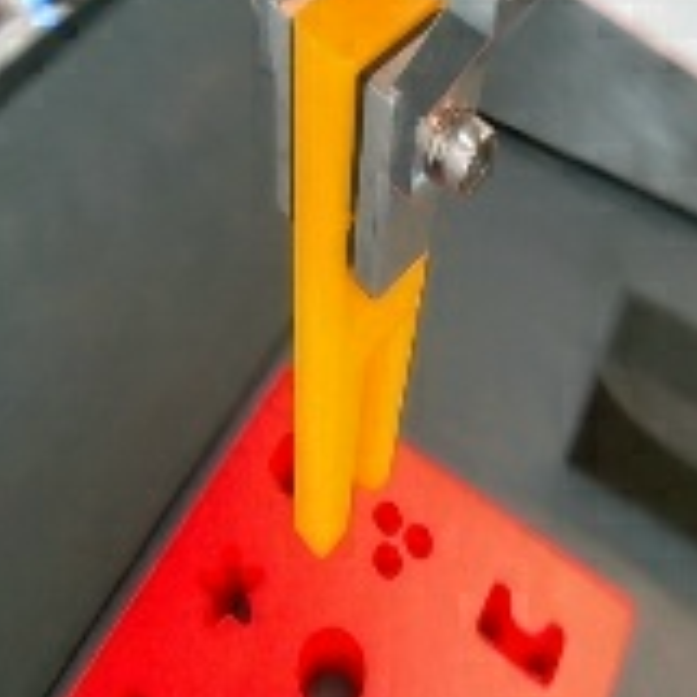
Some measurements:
The distance from the camera to the spot at (71, 88) is 41.7 centimetres.
The distance between the lens and the spot at (240, 383) is 48.5 centimetres.
Compared with the spot at (621, 634), the spot at (577, 196) is farther from the lens by 23.7 centimetres.
